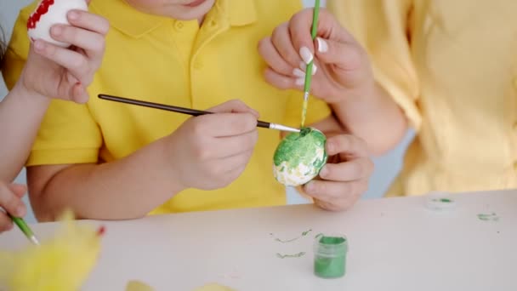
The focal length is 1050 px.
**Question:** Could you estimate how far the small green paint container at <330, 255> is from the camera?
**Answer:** around 90.1 cm

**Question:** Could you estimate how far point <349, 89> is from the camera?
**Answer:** around 117.6 cm

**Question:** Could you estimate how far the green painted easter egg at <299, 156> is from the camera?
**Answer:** around 100.9 cm

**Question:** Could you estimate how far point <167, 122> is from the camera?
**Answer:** around 117.6 cm

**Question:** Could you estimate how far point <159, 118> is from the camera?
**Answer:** around 117.2 cm

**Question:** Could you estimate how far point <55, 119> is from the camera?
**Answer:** around 114.8 cm

